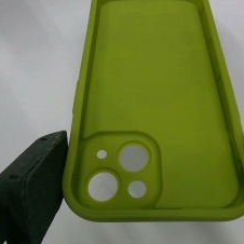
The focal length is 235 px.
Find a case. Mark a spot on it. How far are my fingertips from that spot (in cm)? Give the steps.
Where the fingertips would meet: at (155, 142), depth ≈ 11.2 cm
Case: at (157, 108), depth ≈ 10.3 cm
Ahead = object depth - fingertip depth = 10.3 - 11.2 = -0.9 cm
Right of the fingertips ≈ 0.0 cm
Down from the fingertips ≈ -1.6 cm
Distance = sqrt(ahead^2 + right^2 + down^2) = sqrt((-0.9)^2 + 0.0^2 + (-1.6)^2) = 1.8 cm
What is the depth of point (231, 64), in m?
0.20
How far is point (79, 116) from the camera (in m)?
0.09
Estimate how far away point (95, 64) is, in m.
0.12
